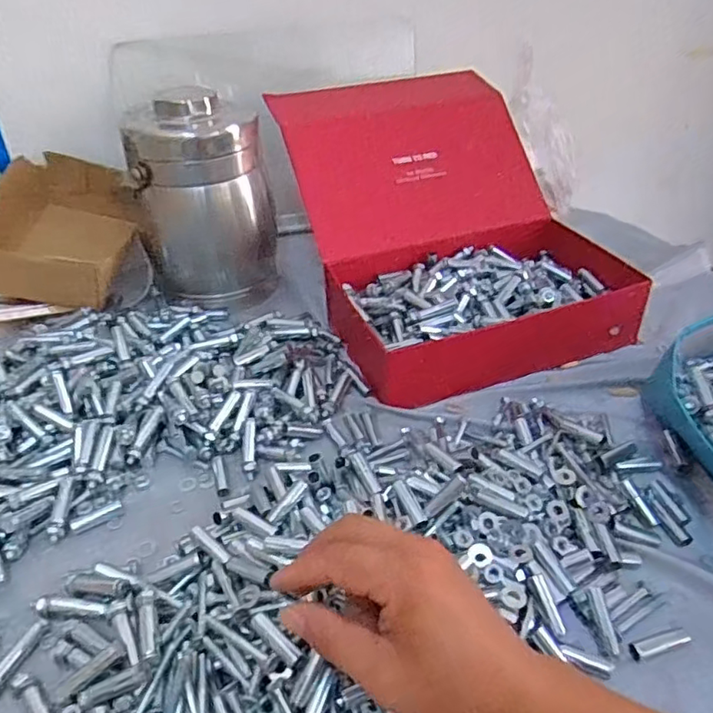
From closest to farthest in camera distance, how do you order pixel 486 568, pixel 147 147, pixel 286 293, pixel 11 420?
pixel 486 568, pixel 11 420, pixel 147 147, pixel 286 293

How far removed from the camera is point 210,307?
0.706 metres

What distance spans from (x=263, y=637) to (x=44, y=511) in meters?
0.237

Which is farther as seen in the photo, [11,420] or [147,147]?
[147,147]

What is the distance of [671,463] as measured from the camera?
1.675 feet

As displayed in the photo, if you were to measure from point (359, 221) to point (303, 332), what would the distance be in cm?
14.7

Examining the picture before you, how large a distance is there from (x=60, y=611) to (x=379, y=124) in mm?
600

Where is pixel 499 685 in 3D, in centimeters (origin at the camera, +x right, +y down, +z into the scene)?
(6.8, 15.6, 28.2)

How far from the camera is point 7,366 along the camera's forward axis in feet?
1.909

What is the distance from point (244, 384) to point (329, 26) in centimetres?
69.3

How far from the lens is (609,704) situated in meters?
0.293

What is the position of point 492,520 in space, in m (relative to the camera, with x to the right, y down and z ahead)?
(0.100, 0.121, 0.439)

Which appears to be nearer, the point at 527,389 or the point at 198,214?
the point at 527,389

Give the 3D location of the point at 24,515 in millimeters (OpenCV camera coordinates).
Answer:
(-264, 127, 475)

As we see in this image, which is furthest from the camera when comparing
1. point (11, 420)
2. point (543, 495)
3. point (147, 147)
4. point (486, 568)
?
point (147, 147)

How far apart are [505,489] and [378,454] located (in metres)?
0.120

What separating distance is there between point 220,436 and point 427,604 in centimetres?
29.8

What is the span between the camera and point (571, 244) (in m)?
0.691

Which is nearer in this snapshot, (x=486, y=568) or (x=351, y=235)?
(x=486, y=568)

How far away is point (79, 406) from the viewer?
565 millimetres

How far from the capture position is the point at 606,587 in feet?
1.387

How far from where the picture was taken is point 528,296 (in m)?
0.618

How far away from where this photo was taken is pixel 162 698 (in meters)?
0.365
